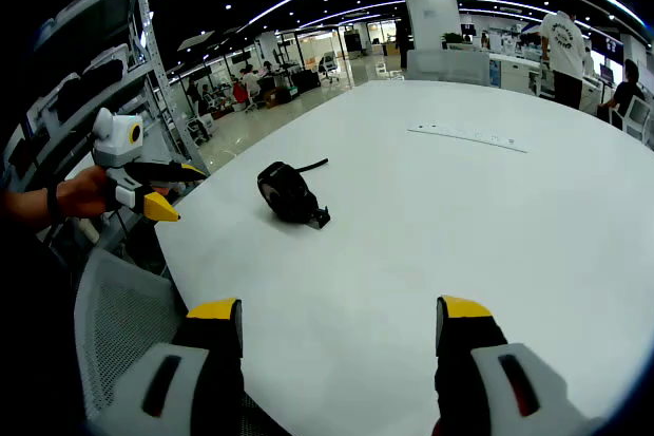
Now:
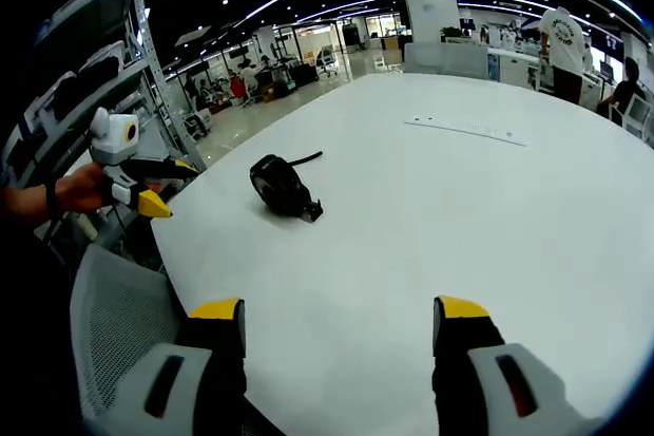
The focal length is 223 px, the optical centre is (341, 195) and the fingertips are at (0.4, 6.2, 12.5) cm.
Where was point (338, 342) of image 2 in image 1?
[342, 346]
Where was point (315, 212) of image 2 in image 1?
[323, 219]
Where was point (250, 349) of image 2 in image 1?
[253, 354]
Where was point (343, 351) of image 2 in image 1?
[343, 354]
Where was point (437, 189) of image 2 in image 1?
[441, 196]
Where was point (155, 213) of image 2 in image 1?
[161, 216]
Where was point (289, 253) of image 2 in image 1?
[295, 258]
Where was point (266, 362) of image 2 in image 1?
[266, 368]
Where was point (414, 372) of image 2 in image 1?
[414, 376]
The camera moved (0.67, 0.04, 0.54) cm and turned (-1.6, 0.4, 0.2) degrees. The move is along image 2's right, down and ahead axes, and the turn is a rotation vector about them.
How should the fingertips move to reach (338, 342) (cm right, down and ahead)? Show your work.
Match in image 1: (342, 346)
Lens distortion: too large to triangulate
Depth ≈ 18.3 cm
Right of the camera ≈ -0.4 cm
Down from the camera ≈ 14.2 cm
From the fingertips = (right, down, depth) - fingertips = (-0.4, 14.2, 18.3) - (0.4, 6.2, 12.5) = (-0.8, 8.0, 5.8) cm
Between the fingers? no
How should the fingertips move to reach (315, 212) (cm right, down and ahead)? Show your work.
Match in image 1: (323, 219)
Lens distortion: small
With the camera's turn undone = (323, 219) rotated by (1.6, -0.4, -0.2) degrees = (322, 213)
Shift in x = 322 - 315 = 7 px, too small to triangulate
Depth ≈ 31.6 cm
Right of the camera = (x - centre x) · depth / focal length = (315 - 341) · 31.6 / 223 = -3.7 cm
Down from the camera = (y - centre y) · depth / focal length = (212 - 195) · 31.6 / 223 = 2.4 cm
From the fingertips = (right, down, depth) - fingertips = (-3.7, 2.4, 31.6) - (0.4, 6.2, 12.5) = (-4.1, -3.8, 19.1) cm
Between the fingers? no
